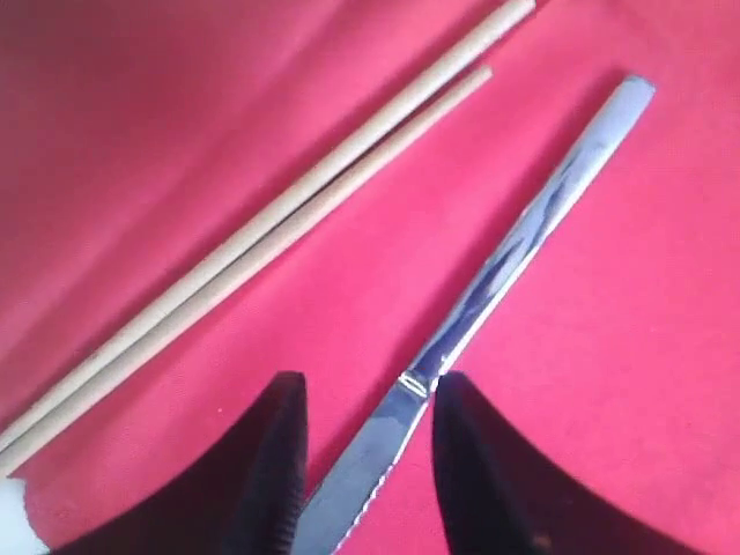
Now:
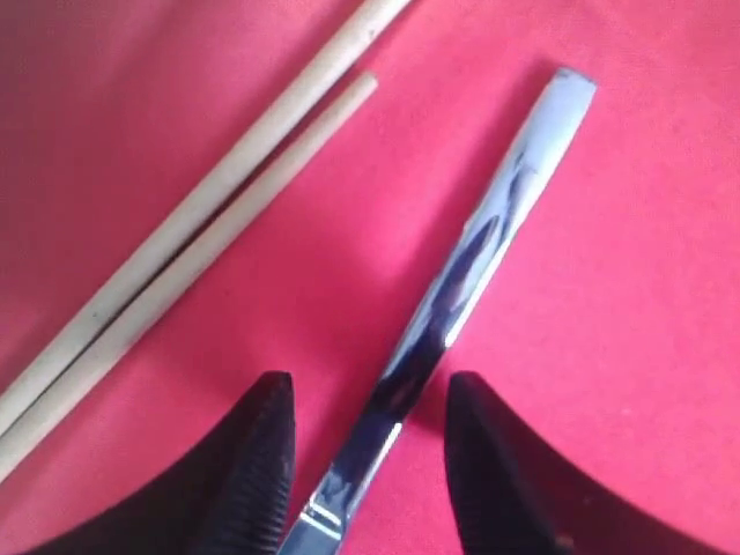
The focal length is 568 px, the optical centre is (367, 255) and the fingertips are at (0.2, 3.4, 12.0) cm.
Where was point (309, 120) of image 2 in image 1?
[434, 98]
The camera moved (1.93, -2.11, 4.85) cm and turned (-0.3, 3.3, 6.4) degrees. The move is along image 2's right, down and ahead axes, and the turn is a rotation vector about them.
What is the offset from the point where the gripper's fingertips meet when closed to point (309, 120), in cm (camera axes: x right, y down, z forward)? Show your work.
In image 1: (434, 98)
Lens distortion: small
Corrected for the turn = (434, 98) rotated by (0.3, -3.3, -6.4) degrees = (383, 91)
Parallax in x = 383 - 309 = 74 px
Pixels from centre = 383 - 367 = 16 px
Depth = (focal length * move right - pixels from centre * move ahead) / parallax = (568 * 1.93 - 16 * 4.85) / 74 = (1096.24 - 77.6) / 74 = 1018.64 / 74 = 13.8 cm
Right of the camera = (x - centre x) * depth / focal length = (309 - 367) * 13.8 / 568 = -1.4 cm
Down from the camera = (y - centre y) * depth / focal length = (120 - 255) * 13.8 / 568 = -3.3 cm
From the fingertips = (right, down, depth) - fingertips = (-1.4, -3.3, 13.8) - (0.2, 3.4, 12.0) = (-1.6, -6.7, 1.8) cm
Between the fingers? no
